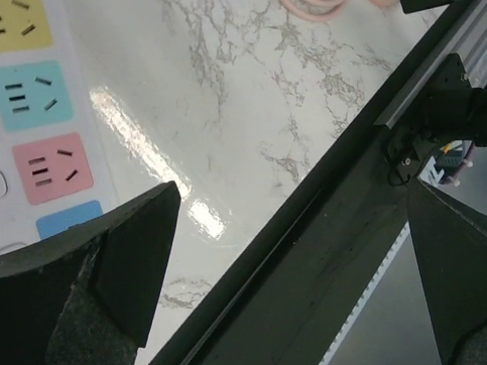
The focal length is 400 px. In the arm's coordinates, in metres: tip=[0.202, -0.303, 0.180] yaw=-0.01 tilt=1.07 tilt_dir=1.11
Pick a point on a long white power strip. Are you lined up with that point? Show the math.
Long white power strip: at (39, 180)
Where the gripper would land if lowered straight down: (145, 173)
Error right in the image ≈ -0.069 m
Error up in the image ≈ -0.001 m
Image right, in the arm's axes = (cos(yaw), sin(yaw)) = (cos(-0.01), sin(-0.01)) = (1.000, -0.010)
Image up, in the arm's axes = (-sin(yaw), cos(yaw)) = (0.010, 1.000)
Move = error right · image right + error up · image up = -0.069 · (1.000, -0.010) + (-0.001) · (0.010, 1.000) = (-0.069, 0.000) m
Target = tip + move = (0.202, -0.303) + (-0.069, 0.000) = (0.133, -0.303) m
Distance to move = √((-0.069)² + 0.000²) = 0.069 m
Lined up (within 0.02 m)? 0.069 ≥ 0.02, so no
